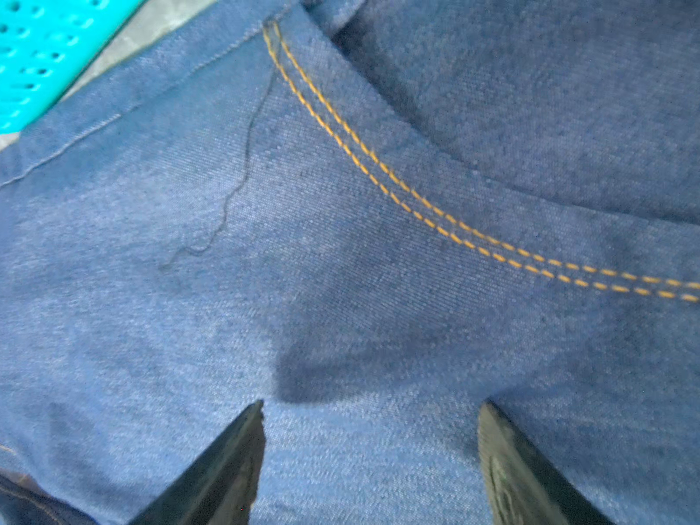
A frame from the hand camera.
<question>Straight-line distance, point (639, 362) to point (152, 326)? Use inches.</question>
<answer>6.7 in.</answer>
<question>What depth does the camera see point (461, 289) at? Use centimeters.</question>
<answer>8.9 cm.</answer>
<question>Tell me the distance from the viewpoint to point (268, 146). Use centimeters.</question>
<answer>9.9 cm.</answer>
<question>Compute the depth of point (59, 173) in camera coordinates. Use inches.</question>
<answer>5.5 in.</answer>
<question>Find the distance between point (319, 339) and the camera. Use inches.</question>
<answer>4.3 in.</answer>
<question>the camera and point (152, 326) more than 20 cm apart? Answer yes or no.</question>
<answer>No.</answer>
